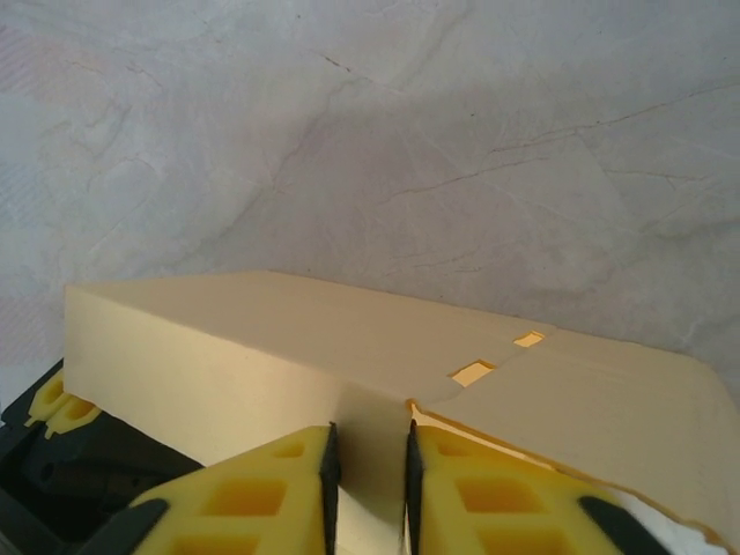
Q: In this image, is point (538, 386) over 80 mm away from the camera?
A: Yes.
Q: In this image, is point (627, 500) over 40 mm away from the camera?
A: Yes.
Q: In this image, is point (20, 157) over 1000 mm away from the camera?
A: No.
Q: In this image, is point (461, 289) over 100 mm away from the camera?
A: Yes.
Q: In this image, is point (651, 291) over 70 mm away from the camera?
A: Yes.
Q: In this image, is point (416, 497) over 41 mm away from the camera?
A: Yes.
